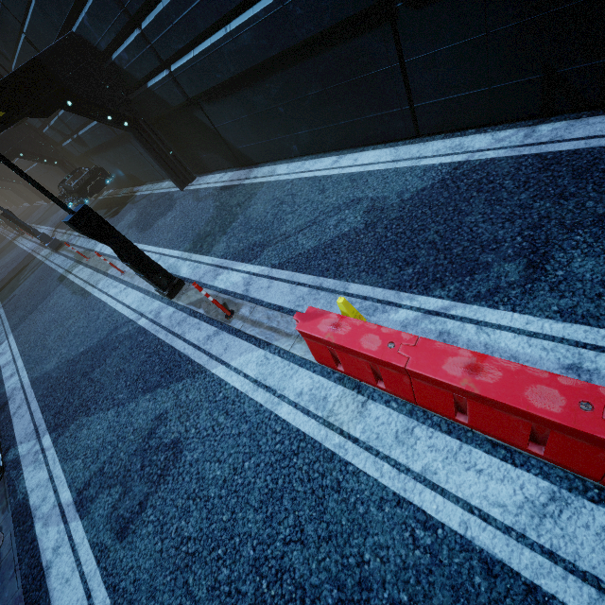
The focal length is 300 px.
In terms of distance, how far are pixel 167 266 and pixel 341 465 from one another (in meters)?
7.19

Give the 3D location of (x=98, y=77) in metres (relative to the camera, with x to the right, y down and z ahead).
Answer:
(-6.13, -6.76, 9.10)

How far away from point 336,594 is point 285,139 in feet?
28.8

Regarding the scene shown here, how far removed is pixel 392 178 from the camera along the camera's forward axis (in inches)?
229

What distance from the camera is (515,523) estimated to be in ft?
7.91

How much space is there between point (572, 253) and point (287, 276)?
3.97m

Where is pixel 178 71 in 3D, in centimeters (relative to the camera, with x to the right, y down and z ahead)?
(-318, -592, 775)

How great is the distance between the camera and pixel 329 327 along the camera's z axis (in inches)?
134

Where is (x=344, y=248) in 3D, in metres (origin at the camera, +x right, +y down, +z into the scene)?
(0.74, -0.95, 5.30)

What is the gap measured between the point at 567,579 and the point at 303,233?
5.55m

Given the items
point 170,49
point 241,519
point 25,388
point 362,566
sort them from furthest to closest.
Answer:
point 25,388, point 170,49, point 241,519, point 362,566

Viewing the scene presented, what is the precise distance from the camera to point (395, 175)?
5816mm

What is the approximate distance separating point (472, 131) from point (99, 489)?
28.6 feet

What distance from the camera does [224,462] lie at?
398 centimetres

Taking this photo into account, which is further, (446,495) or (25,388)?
(25,388)

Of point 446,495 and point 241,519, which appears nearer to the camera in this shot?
point 446,495

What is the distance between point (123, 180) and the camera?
55.4ft

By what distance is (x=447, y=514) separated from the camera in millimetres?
2637

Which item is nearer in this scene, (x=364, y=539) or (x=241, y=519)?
(x=364, y=539)

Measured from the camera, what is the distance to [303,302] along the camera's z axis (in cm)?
502

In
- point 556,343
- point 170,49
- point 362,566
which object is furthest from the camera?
point 170,49

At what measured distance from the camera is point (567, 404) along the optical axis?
80.7 inches

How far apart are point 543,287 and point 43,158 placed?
24.1m
